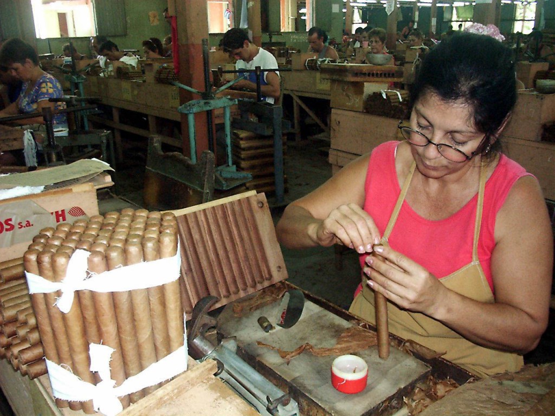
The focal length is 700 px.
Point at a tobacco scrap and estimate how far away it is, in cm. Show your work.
Pixel: (340, 348)
Edge pixels: (257, 345), (376, 338)
Size in pixels = √((376 - 257)² + (345 - 338)²) = 119 px
Actual size ≈ 16.7 cm
Depth = focal length × actual size / size in pixels = 700 × 16.7 / 119 = 98.2 cm
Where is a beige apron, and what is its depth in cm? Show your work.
Pixel: (434, 327)
Edge pixels: (399, 194), (481, 376)
Size in pixels = √((481 - 399)² + (376 - 194)²) = 200 px
Actual size ≈ 29.6 cm
Depth = focal length × actual size / size in pixels = 700 × 29.6 / 200 = 103.6 cm
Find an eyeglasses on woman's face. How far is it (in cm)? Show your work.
Pixel: (440, 146)
Edge pixels: (397, 128), (472, 156)
Size in pixels = √((472 - 397)² + (156 - 128)²) = 80 px
Actual size ≈ 10.9 cm
Depth = focal length × actual size / size in pixels = 700 × 10.9 / 80 = 95.4 cm
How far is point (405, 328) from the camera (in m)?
1.069
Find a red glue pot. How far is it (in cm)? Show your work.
Pixel: (349, 374)
Edge pixels: (343, 355), (354, 392)
Size in pixels = √((354 - 343)² + (392 - 355)²) = 39 px
Actual size ≈ 4.9 cm
Depth = focal length × actual size / size in pixels = 700 × 4.9 / 39 = 87.9 cm
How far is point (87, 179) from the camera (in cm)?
122.2
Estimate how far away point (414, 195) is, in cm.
107.9
